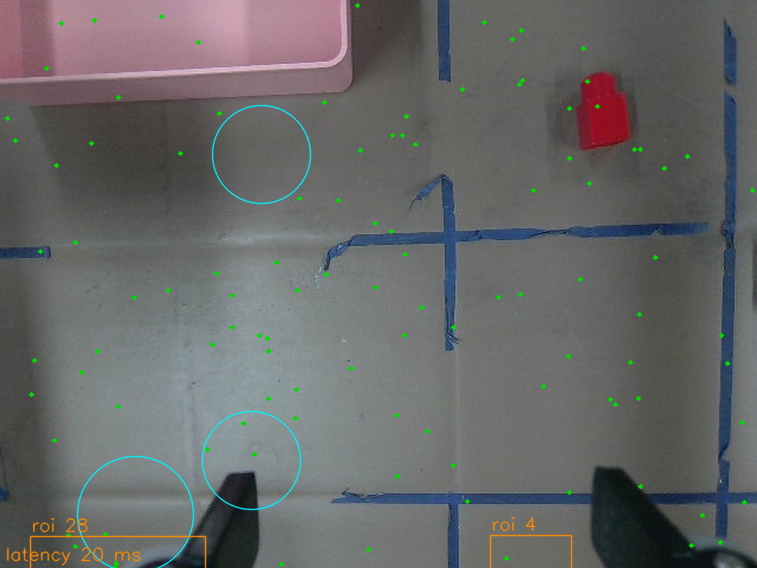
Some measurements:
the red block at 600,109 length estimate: 6.0 centimeters
